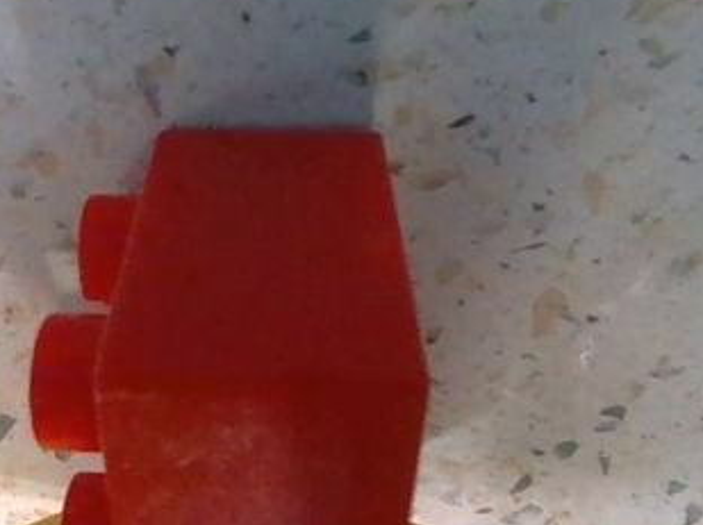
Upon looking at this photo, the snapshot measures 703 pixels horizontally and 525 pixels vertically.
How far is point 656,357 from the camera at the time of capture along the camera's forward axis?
0.316 feet

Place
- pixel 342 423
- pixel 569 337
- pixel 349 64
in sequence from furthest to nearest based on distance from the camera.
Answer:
pixel 569 337, pixel 349 64, pixel 342 423

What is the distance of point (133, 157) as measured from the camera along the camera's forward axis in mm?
75

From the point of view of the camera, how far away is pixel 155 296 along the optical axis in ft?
0.187

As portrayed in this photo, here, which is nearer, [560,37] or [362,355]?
[362,355]

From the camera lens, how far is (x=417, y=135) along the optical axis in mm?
78

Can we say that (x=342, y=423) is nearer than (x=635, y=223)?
Yes

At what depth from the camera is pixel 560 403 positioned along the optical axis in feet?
0.324

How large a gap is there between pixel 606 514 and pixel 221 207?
6.8 centimetres

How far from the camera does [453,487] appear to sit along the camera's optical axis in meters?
0.105

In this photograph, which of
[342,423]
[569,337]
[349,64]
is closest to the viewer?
[342,423]

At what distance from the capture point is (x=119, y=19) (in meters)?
0.068

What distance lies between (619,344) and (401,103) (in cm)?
3.6

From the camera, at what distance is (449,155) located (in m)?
0.079

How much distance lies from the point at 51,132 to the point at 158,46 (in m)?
0.012

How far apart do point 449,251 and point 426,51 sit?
2.0cm

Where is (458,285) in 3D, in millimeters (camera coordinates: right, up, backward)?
(10, -2, -88)

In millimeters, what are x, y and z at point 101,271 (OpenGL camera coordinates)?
(-20, -1, -71)

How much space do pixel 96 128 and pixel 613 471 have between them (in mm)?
69

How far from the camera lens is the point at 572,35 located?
74 millimetres

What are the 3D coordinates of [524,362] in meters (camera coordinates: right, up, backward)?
(0.017, -0.010, -0.095)

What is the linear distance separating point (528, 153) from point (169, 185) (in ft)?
0.105
